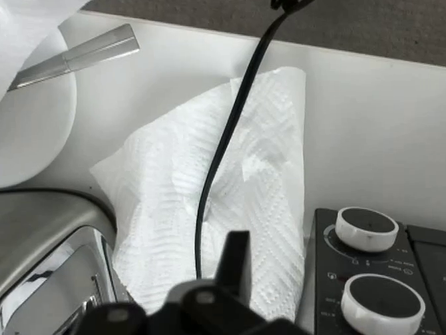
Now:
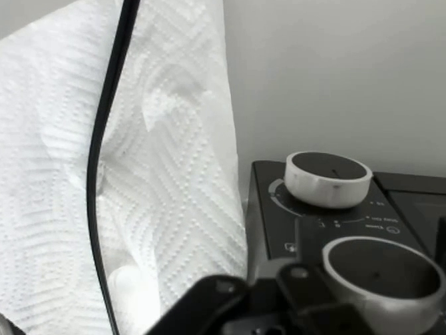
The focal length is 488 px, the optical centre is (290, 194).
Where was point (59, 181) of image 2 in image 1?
[179, 208]
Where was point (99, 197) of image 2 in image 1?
[204, 223]
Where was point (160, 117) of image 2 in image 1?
[254, 174]
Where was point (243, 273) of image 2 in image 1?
[299, 290]
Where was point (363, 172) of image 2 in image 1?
[392, 227]
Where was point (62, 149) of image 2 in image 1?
[184, 187]
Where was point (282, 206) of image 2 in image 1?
[331, 245]
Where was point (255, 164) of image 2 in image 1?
[317, 210]
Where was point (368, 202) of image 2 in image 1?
[395, 249]
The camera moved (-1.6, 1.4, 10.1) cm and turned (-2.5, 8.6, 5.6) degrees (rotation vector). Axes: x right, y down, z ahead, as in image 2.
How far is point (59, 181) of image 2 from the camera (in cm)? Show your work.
Same point in image 1: (179, 208)
Lens distortion: small
Without the rotation = (179, 208) rotated by (2.5, -8.6, -5.6) degrees = (100, 202)
Shift in x = 100 - 59 = 41 px
Pixels from centre = 100 - 290 = -190 px
Depth = (focal length * move right - pixels from centre * move ahead) / shift = (488 * (-1.6) - (-190) * 10.1) / 41 = (-780.8 - (-1919)) / 41 = 1138.2 / 41 = 27.8 cm
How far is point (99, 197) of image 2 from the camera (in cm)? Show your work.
Same point in image 1: (204, 223)
Lens distortion: small
Without the rotation = (204, 223) rotated by (2.5, -8.6, -5.6) degrees = (129, 215)
Shift in x = 129 - 99 = 30 px
Pixels from centre = 129 - 290 = -161 px
Depth = (focal length * move right - pixels from centre * move ahead) / shift = (488 * (-1.6) - (-161) * 10.1) / 30 = (-780.8 - (-1626.1)) / 30 = 845.3 / 30 = 28.2 cm
